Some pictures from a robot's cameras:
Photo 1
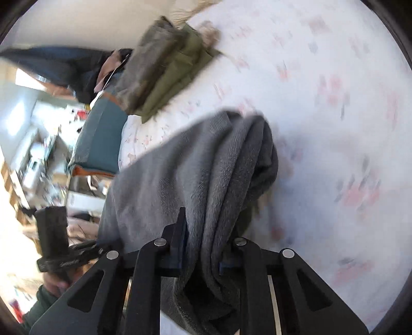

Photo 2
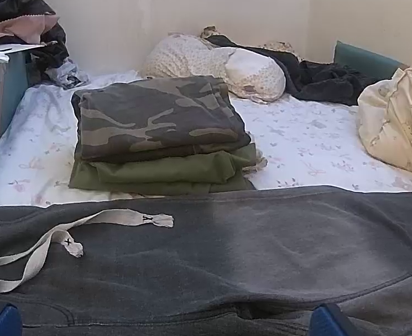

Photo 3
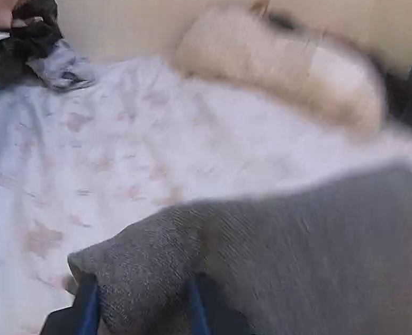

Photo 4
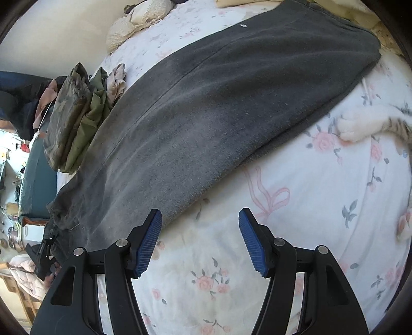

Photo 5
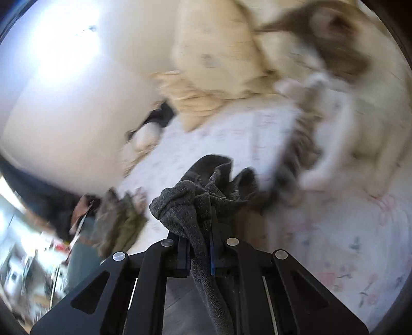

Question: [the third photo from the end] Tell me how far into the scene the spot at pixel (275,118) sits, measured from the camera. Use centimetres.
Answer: The camera is 68.2 cm from the spot at pixel (275,118).

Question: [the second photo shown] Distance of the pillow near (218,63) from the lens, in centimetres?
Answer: The pillow near (218,63) sits about 128.9 cm away.

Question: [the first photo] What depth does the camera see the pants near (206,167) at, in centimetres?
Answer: I'd say 10.1 cm.

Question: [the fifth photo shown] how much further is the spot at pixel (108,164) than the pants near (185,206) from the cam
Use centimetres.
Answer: Looks like 138.4 cm.

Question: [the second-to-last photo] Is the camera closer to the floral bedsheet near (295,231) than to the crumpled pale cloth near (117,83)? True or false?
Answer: true

